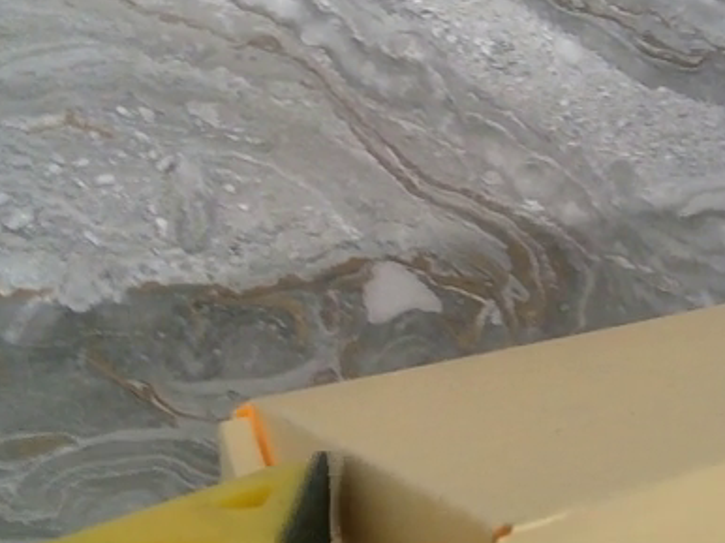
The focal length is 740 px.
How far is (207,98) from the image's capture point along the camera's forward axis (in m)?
0.217

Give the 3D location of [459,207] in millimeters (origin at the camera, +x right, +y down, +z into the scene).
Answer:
(30, -19, 222)

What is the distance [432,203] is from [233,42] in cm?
8.0

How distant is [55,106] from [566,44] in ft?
0.578

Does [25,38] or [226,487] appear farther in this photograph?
[25,38]

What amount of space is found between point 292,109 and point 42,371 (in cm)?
10.0

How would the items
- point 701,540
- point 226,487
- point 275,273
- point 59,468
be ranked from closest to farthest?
point 701,540
point 226,487
point 59,468
point 275,273

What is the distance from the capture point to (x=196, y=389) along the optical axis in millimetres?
180

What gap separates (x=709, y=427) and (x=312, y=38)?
189mm

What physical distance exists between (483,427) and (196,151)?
136 mm

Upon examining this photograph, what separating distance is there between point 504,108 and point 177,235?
0.384 ft

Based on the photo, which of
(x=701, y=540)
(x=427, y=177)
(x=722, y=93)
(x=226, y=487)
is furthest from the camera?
(x=722, y=93)

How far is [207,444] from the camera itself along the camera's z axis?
0.175 metres

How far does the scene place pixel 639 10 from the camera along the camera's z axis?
28.9 cm

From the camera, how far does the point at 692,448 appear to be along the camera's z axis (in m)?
0.076

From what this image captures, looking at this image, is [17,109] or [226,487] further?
[17,109]

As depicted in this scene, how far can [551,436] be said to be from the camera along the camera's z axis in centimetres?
9.0

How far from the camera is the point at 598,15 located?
280 mm

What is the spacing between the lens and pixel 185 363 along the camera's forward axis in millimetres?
182

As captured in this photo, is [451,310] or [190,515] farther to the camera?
[451,310]

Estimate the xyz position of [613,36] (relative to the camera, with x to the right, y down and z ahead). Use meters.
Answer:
(0.098, -0.092, 0.277)

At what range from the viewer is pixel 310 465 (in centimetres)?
8.9

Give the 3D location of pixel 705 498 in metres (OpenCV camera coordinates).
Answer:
(0.031, 0.021, 0.065)
